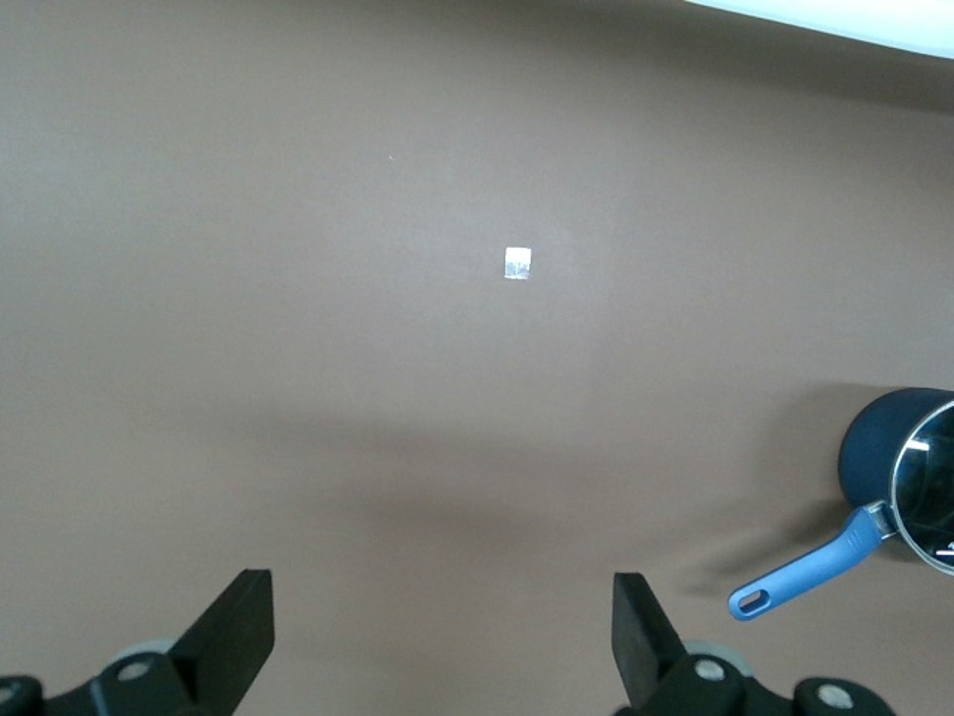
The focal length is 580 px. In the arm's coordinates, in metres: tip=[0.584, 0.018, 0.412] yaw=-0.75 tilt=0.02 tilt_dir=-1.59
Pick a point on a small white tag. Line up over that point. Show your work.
Small white tag: pixel (519, 264)
Spot straight below the gripper: (466, 383)
Gap right in the picture ≈ 0.056 m
Gap up in the picture ≈ 0.116 m
Picture right, in the arm's axes = (cos(yaw), sin(yaw)) = (cos(-0.75), sin(-0.75)) = (0.732, -0.682)
Picture up, in the arm's axes = (-sin(yaw), cos(yaw)) = (0.682, 0.732)
Move = gap right × picture right + gap up × picture up = 0.056 × (0.732, -0.682) + 0.116 × (0.682, 0.732) = (0.120, 0.047) m
Target = tip + move = (0.584, 0.018) + (0.120, 0.047) = (0.704, 0.065) m
Distance to move = √(0.120² + 0.047²) = 0.129 m
Lined up already (within 0.02 m)? 0.129 ≥ 0.02, so no
